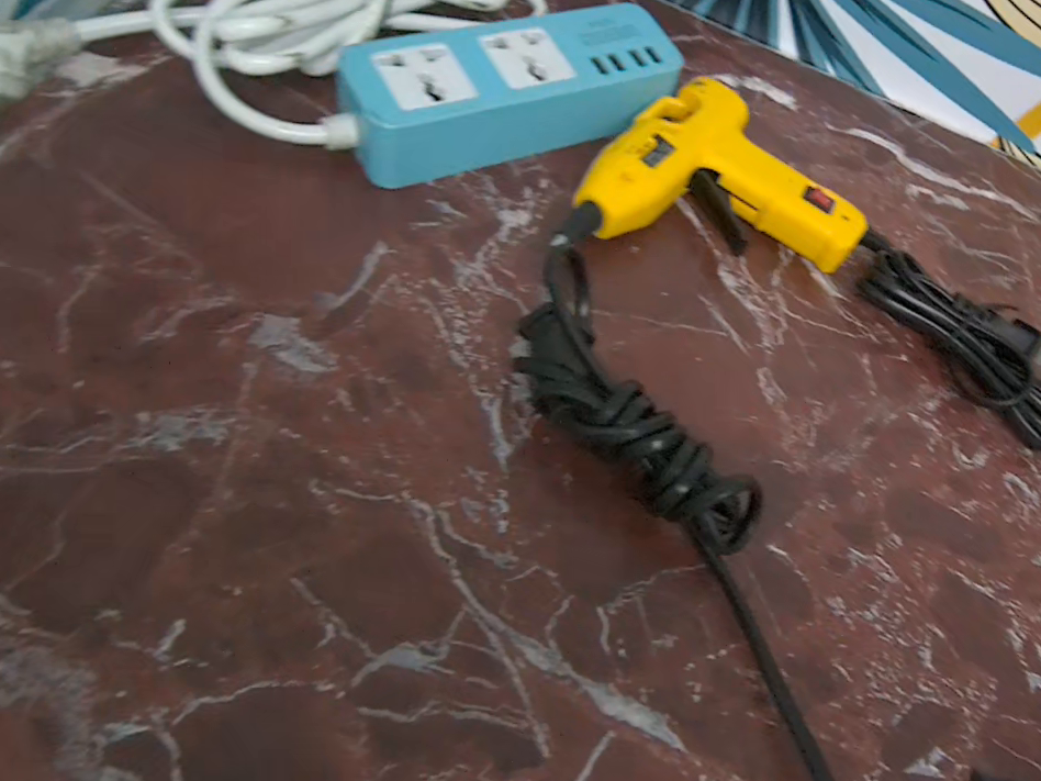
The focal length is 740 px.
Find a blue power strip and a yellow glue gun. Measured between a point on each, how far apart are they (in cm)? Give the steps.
Blue power strip: pixel (466, 98), depth ~ 31.0 cm
Yellow glue gun: pixel (685, 147), depth ~ 33.4 cm
Offset in the image plane ~ 9.6 cm
Depth offset = 33.4 - 31.0 = 2.4 cm
Total distance = sqrt(offset in the image plane**2 + depth offset**2) = sqrt(9.6**2 + 2.4**2) = 9.9 cm
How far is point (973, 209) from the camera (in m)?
0.412
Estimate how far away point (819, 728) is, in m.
0.249
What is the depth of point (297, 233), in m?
0.293
